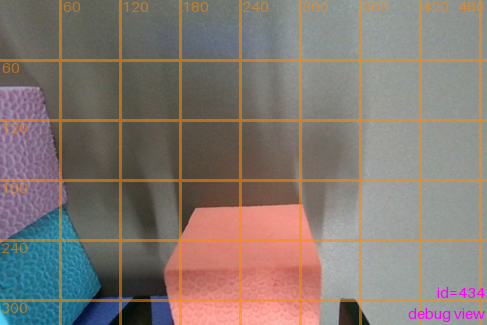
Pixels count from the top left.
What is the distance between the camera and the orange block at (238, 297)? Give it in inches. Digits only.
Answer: 4.8
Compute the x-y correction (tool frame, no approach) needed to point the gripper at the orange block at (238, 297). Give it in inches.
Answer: left: 0.0, then up: 1.0
